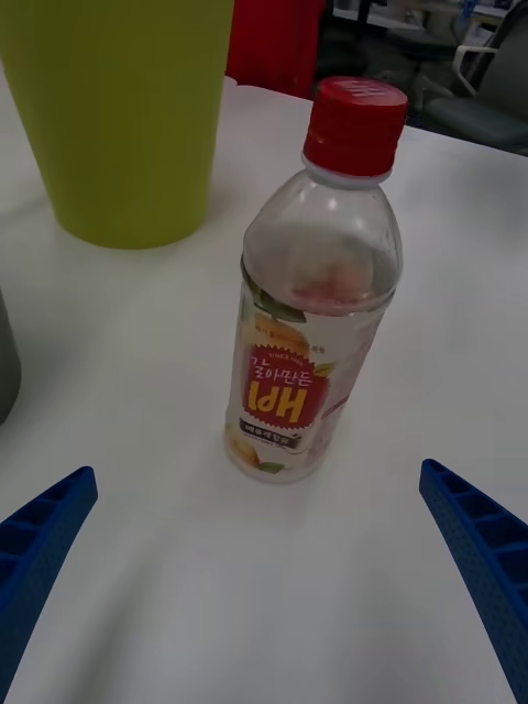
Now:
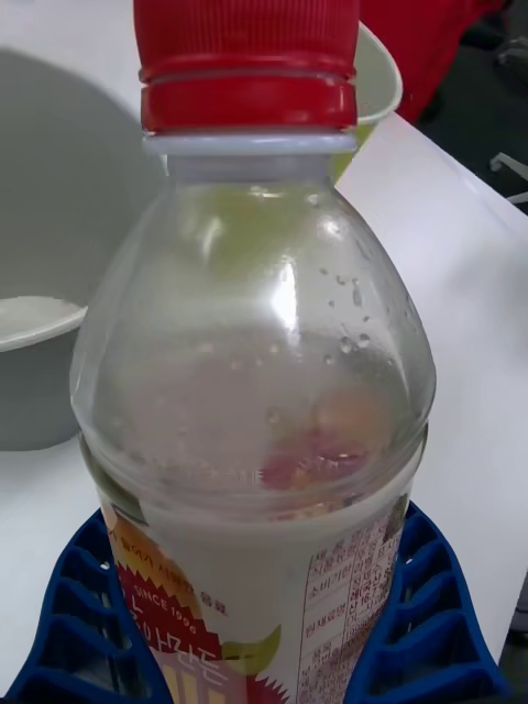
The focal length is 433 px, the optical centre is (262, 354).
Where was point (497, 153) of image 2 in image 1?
hidden
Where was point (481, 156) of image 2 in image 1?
hidden
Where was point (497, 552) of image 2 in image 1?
out of view
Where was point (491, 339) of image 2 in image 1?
[473, 233]
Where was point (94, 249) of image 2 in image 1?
out of view
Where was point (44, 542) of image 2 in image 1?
out of view
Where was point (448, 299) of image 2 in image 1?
[408, 211]
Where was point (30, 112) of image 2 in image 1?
out of view
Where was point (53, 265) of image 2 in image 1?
out of view
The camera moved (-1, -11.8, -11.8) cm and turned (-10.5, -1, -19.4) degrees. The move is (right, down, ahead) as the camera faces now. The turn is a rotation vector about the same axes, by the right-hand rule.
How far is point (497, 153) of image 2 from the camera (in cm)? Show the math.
Same point in image 1: hidden, so can't triangulate
Depth by eye ~ 224.6 cm
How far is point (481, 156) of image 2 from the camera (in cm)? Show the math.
Same point in image 1: hidden, so can't triangulate
Depth by eye ~ 219.2 cm
